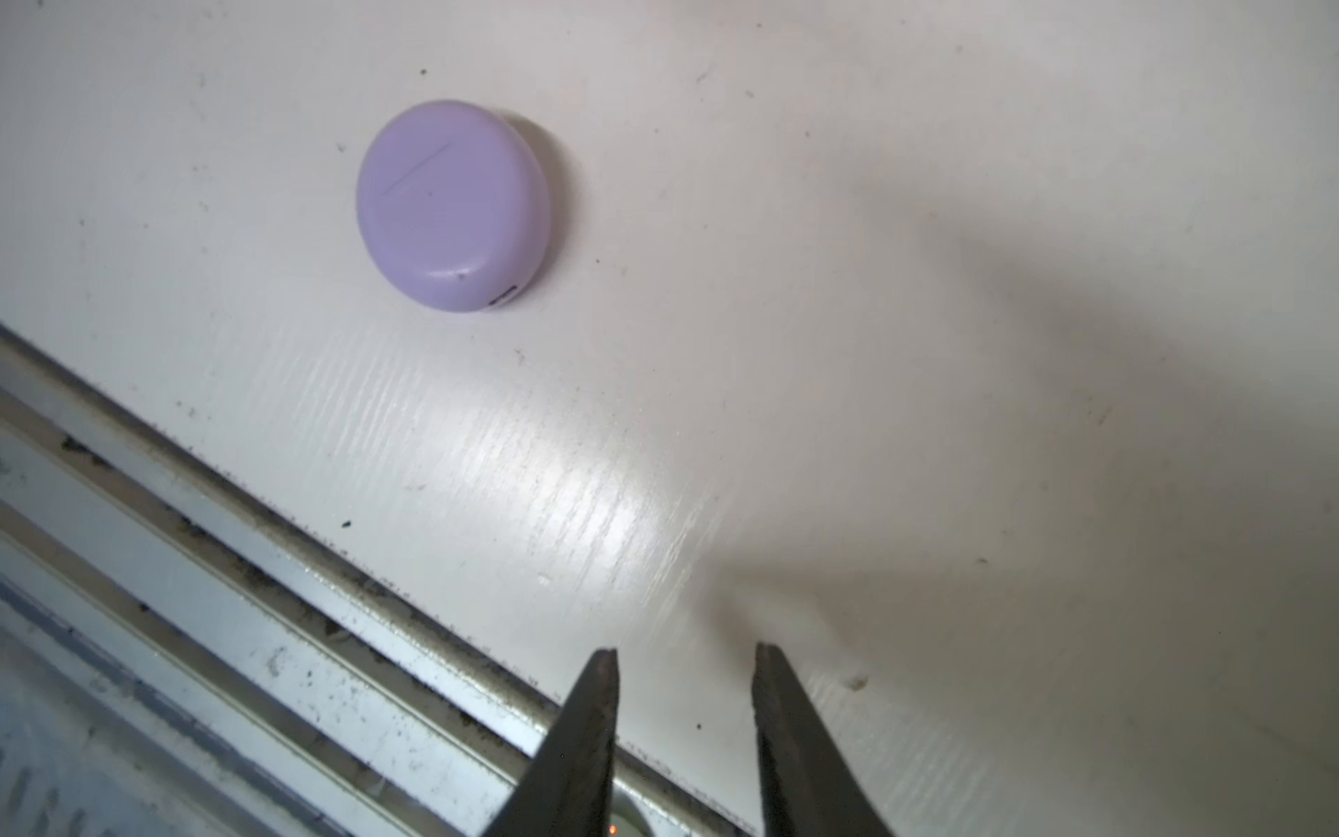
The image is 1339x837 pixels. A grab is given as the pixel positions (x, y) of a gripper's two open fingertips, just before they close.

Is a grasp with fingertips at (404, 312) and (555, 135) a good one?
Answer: Yes

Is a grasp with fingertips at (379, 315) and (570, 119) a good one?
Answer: Yes

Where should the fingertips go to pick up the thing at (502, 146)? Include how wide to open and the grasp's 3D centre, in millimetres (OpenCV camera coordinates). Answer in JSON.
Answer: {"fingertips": [[411, 339], [541, 101]], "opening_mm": 71, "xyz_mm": [-59, -47, 130]}

